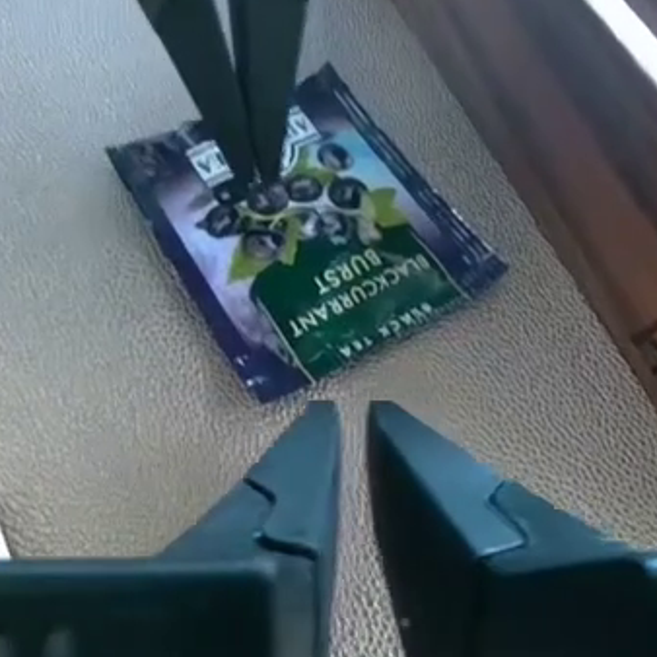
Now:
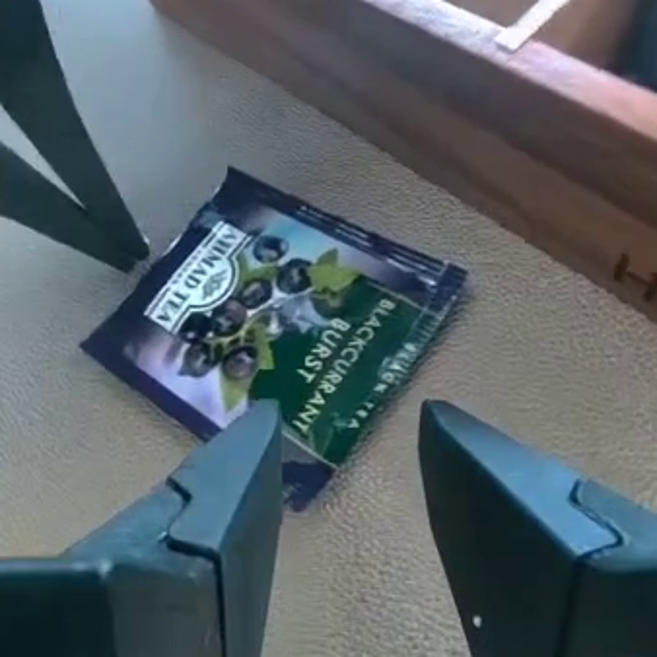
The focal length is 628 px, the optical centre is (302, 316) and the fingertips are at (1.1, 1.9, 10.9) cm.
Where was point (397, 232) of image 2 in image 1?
[456, 204]
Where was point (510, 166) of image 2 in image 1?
[602, 194]
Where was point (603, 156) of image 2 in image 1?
out of view
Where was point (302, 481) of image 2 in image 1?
[274, 375]
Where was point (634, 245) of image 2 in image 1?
out of view
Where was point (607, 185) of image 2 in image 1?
out of view
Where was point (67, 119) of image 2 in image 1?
out of view
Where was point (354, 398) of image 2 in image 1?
[356, 328]
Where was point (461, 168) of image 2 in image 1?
[548, 179]
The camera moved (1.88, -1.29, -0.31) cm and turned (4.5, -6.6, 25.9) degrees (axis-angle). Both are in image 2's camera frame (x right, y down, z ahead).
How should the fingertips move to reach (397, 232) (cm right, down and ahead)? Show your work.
Match in image 1: (456, 204)
Lens distortion: small
With the camera's turn undone = (456, 204) rotated by (-4.5, 6.6, -25.9) degrees = (474, 177)
Shift in x = 474 - 397 = 77 px
Pixels from centre = 474 - 302 = 172 px
Depth = (focal length * move right - pixels from centre * move ahead) / shift = (628 * 1.88 - 172 * (-0.31)) / 77 = (1180.64 - (-53.32)) / 77 = 1233.96 / 77 = 16.0 cm
Right of the camera = (x - centre x) * depth / focal length = (397 - 302) * 16.0 / 628 = 2.4 cm
Down from the camera = (y - centre y) * depth / focal length = (232 - 316) * 16.0 / 628 = -2.1 cm
From the fingertips = (right, down, depth) - fingertips = (2.4, -2.1, 16.0) - (1.1, 1.9, 10.9) = (1.3, -4.0, 5.1) cm
Between the fingers? no
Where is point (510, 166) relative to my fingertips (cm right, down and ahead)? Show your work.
Match in image 1: (602, 194)
Lens distortion: small
With the camera's turn undone = (602, 194) rotated by (-4.5, 6.6, -25.9) degrees = (609, 99)
Shift in x = 609 - 510 = 99 px
Pixels from centre = 609 - 302 = 307 px
Depth = (focal length * move right - pixels from centre * move ahead) / shift = (628 * 1.88 - 307 * (-0.31)) / 99 = (1180.64 - (-95.17)) / 99 = 1275.81 / 99 = 12.9 cm
Right of the camera = (x - centre x) * depth / focal length = (510 - 302) * 12.9 / 628 = 4.3 cm
Down from the camera = (y - centre y) * depth / focal length = (166 - 316) * 12.9 / 628 = -3.1 cm
From the fingertips = (right, down, depth) - fingertips = (4.3, -3.1, 12.9) - (1.1, 1.9, 10.9) = (3.2, -5.0, 2.0) cm
Between the fingers? no
